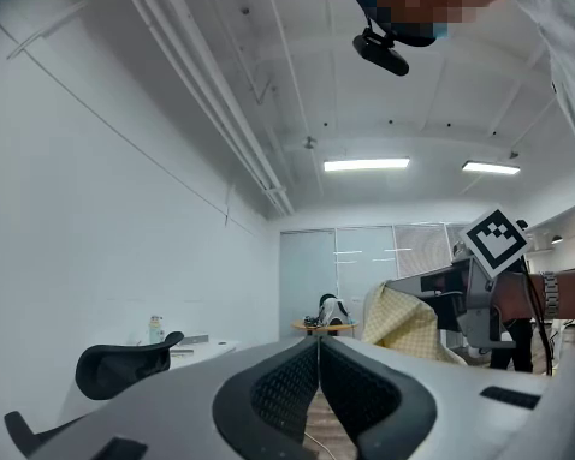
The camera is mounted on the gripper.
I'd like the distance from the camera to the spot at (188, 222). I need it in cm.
roughly 174 centimeters

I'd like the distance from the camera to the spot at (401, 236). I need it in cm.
roughly 297 centimeters

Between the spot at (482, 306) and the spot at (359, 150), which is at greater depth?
the spot at (359, 150)

